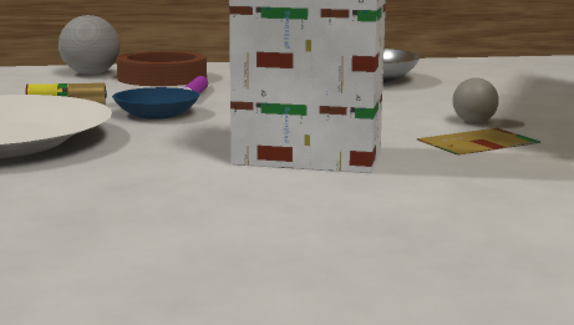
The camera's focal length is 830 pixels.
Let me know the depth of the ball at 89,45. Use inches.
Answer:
Maybe 35.8 inches.
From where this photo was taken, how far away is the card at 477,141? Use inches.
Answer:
The camera is 25.9 inches from the card at 477,141.
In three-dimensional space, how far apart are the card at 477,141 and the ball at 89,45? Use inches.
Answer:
Just about 18.0 inches.
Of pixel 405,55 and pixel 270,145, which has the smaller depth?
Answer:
It looks like pixel 270,145 is nearer.
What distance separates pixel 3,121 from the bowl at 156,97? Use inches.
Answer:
Estimated: 5.5 inches.
